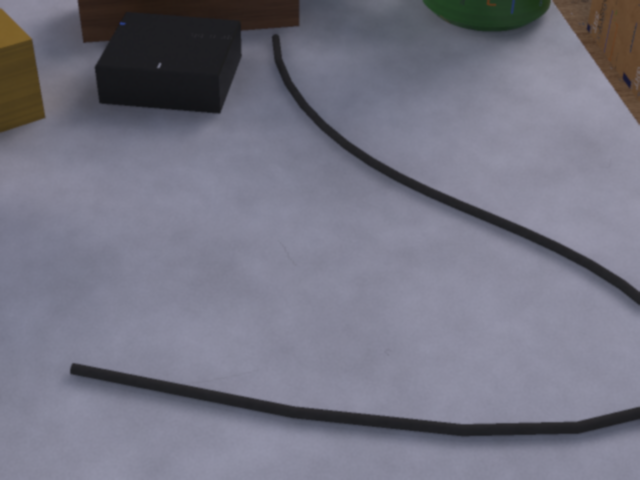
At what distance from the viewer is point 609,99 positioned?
1.781 feet

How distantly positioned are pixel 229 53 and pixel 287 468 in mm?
244

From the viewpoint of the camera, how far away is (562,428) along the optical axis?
37.0cm

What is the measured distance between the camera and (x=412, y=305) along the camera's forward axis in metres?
0.423

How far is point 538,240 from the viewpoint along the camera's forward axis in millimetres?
450

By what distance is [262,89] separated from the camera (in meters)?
0.545

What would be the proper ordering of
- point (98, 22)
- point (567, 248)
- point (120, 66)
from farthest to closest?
point (98, 22)
point (120, 66)
point (567, 248)

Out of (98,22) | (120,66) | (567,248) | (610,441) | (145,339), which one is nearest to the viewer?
(610,441)

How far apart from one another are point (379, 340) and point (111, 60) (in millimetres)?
208

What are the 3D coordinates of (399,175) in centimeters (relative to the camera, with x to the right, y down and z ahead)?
(3.5, -2.9, 48.2)

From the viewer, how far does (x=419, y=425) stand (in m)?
0.370

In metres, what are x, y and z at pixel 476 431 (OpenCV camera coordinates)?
(0.053, 0.065, 0.369)

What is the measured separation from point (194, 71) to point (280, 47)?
0.072m

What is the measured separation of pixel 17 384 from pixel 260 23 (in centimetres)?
27.6

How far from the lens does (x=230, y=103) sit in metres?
0.534

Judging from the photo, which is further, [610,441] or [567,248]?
[567,248]

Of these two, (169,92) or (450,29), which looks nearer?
(169,92)

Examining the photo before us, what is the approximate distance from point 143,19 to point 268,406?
0.257 metres

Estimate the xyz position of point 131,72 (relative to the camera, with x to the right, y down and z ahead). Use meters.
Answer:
(-0.090, -0.080, 0.517)

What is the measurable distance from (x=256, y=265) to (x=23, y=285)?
0.303 feet

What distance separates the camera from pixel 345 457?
1.193 ft

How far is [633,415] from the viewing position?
0.375m
